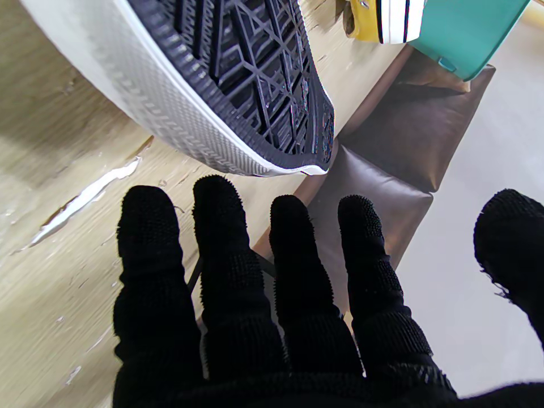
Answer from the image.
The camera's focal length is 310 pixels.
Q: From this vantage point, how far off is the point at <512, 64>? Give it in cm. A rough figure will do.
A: about 60cm
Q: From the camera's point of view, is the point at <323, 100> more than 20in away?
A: nope
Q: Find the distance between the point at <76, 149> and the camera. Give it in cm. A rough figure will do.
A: about 13cm
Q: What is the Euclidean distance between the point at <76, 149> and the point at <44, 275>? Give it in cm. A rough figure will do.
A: about 7cm
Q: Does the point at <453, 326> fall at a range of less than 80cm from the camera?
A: yep
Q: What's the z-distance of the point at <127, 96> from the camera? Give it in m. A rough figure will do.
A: about 0.08m
